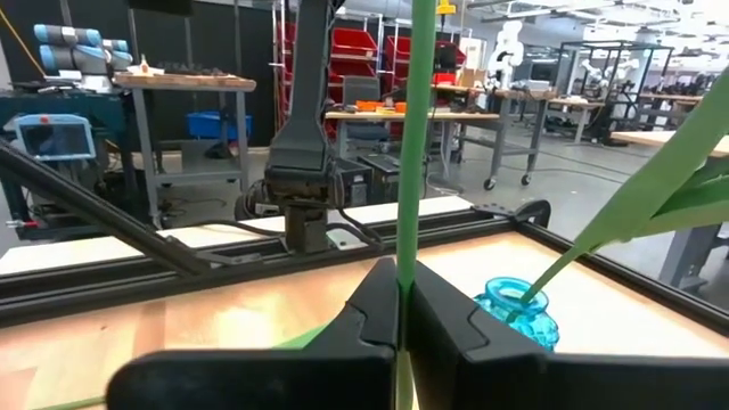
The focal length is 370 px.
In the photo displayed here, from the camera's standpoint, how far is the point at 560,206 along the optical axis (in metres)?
3.337

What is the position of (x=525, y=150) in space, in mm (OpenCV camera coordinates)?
(1681, -590, 3860)

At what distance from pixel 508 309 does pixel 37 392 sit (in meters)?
0.355

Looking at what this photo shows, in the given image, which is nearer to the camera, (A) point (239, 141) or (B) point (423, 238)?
(B) point (423, 238)

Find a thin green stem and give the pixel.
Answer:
[406, 246]

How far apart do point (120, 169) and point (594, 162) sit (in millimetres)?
5314

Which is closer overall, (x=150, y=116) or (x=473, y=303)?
(x=473, y=303)

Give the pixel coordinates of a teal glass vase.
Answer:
[518, 310]

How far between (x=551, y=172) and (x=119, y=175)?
435.8 cm

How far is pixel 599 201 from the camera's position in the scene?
11.527 feet

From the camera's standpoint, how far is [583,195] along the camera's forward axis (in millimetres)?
3636

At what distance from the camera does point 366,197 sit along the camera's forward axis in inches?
90.02

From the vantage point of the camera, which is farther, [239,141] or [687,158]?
[239,141]

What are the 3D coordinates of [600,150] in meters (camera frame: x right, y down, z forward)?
(3.475, -0.830, 5.398)

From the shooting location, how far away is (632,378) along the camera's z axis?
1.38 inches

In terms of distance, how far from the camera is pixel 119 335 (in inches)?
13.53

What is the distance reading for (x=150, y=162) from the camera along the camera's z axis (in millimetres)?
2272

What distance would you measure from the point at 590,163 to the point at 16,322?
5.605 meters

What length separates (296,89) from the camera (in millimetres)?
438
